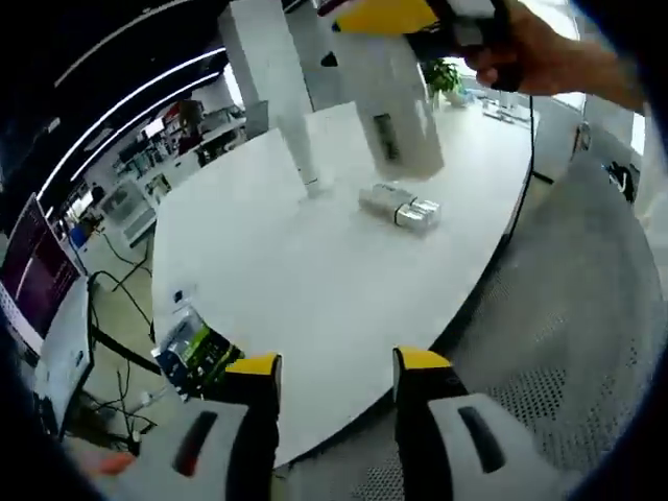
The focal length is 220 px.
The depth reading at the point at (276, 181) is 54.0 centimeters.
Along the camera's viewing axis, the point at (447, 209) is 33.8 centimeters out.
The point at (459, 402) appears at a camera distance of 5.1 centimeters.
